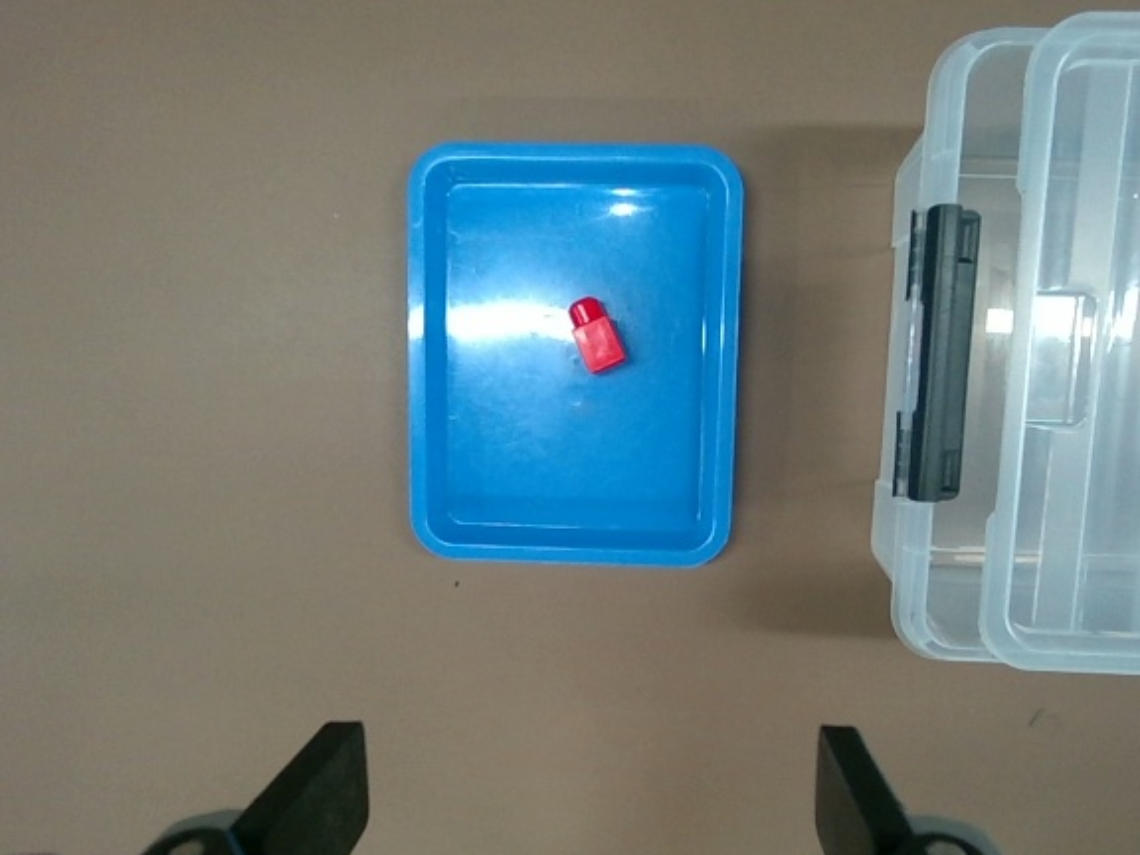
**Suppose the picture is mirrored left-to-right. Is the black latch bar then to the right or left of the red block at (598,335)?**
left

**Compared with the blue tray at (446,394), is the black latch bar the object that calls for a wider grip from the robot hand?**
no

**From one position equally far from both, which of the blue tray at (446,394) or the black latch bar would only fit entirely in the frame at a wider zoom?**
the blue tray

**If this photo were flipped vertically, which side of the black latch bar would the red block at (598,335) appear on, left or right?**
left

